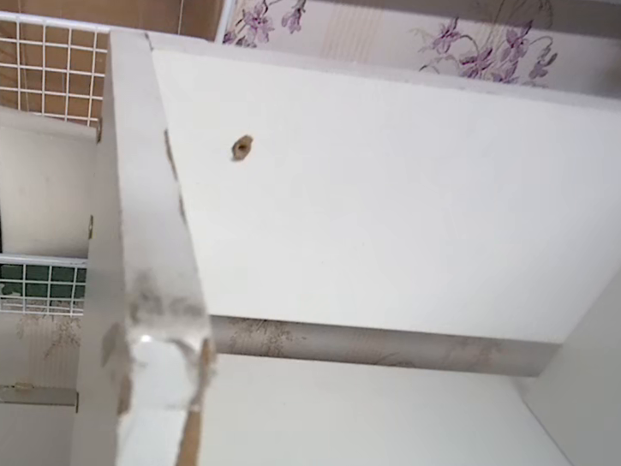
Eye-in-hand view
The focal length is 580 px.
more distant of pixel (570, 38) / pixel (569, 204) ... Pixel (570, 38).
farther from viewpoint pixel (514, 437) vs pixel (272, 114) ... Pixel (514, 437).
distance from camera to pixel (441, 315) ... 22.5 cm.
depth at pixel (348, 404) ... 22.4 cm.
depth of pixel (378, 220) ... 19.7 cm.
